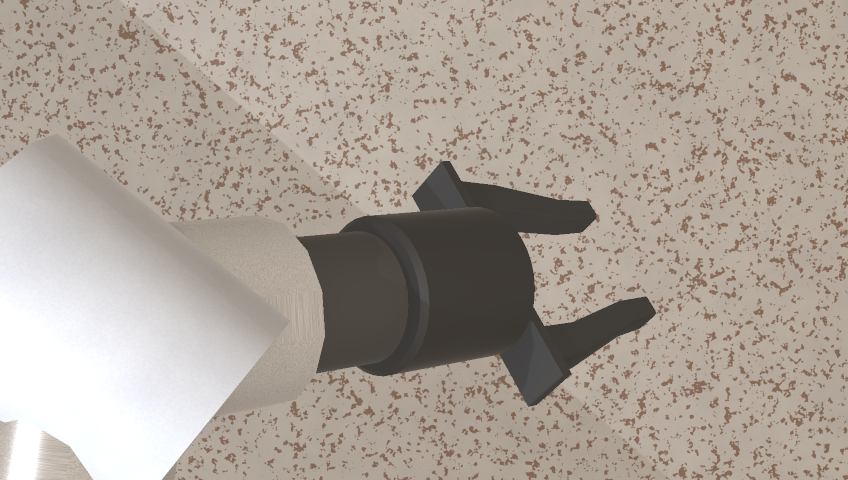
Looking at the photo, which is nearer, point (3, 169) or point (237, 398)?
point (3, 169)

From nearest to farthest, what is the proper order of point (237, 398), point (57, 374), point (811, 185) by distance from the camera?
point (57, 374)
point (237, 398)
point (811, 185)

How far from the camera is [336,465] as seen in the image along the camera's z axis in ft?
5.085

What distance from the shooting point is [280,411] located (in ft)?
5.075

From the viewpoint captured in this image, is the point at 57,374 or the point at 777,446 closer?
the point at 57,374

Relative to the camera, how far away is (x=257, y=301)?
438 mm

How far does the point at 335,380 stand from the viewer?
1.546 meters

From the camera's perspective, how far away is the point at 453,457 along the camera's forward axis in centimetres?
155.0

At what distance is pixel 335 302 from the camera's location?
481 millimetres

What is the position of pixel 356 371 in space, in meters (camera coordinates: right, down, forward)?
(-0.075, 0.147, 1.545)

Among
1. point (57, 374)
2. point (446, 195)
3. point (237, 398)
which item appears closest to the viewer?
point (57, 374)

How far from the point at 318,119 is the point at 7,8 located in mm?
363

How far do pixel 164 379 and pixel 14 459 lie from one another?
0.051 m

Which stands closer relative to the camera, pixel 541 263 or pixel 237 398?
pixel 237 398

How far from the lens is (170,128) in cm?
153.2

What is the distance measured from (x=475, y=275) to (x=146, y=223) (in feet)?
0.462

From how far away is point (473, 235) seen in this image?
0.531 metres

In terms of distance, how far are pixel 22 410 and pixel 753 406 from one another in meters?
1.250

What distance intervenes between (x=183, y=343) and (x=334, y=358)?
9.3 centimetres

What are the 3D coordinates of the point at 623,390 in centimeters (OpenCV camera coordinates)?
(22.3, 16.8, 154.8)

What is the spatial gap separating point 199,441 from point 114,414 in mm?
1171

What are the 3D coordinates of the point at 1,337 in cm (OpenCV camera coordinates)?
(-12.2, 2.8, 40.0)

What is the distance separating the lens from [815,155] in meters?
1.537
